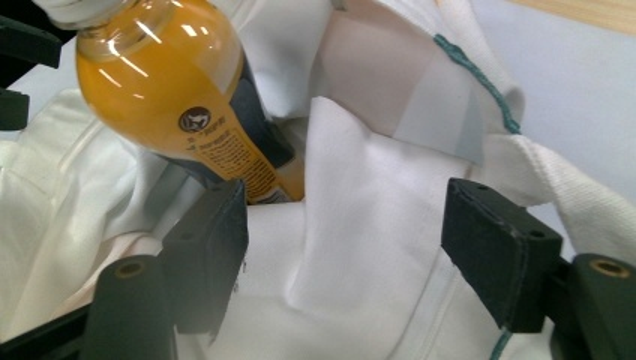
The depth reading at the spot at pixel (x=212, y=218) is 3.0in.
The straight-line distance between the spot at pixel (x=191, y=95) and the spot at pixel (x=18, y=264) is 4.4in.
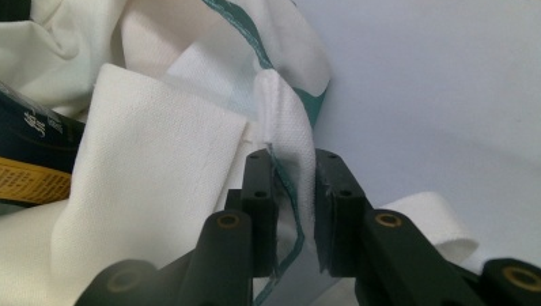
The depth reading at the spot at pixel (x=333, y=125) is 7.3in.
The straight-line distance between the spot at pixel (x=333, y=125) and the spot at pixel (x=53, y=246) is 6.1in.
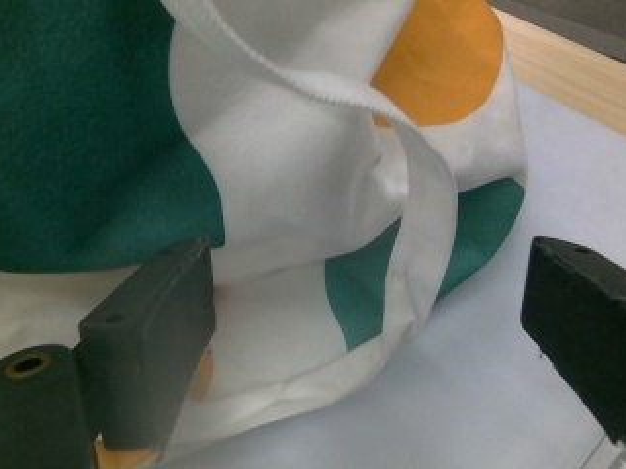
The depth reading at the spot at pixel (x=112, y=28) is 4.3in.
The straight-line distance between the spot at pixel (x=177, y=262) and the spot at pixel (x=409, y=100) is 5.6in.
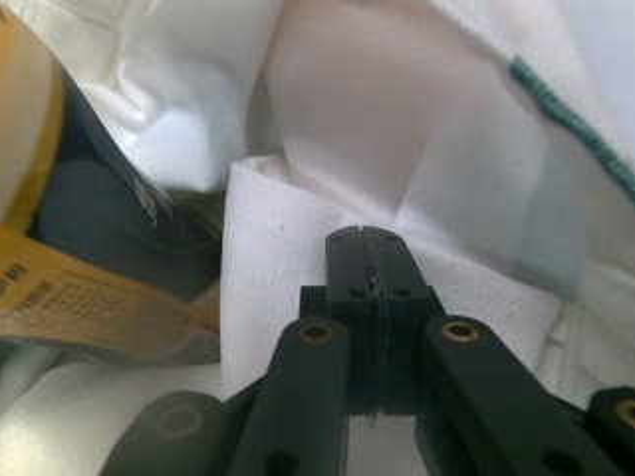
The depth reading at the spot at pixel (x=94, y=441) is 3.7in.
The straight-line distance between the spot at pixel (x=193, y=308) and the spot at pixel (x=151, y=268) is 1.0in.
